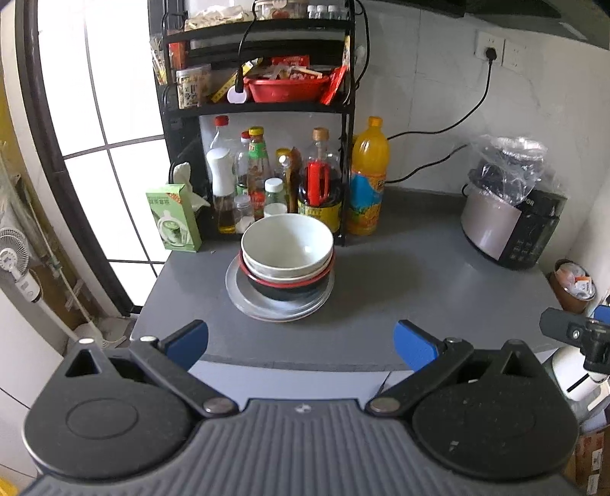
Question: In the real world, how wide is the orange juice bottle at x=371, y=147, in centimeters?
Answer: approximately 7 cm

